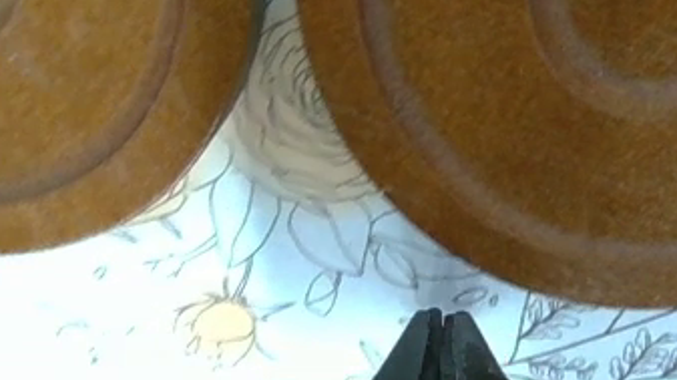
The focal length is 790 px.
Relative to my fingers, the wooden coaster at pixel (665, 11) is on my right.
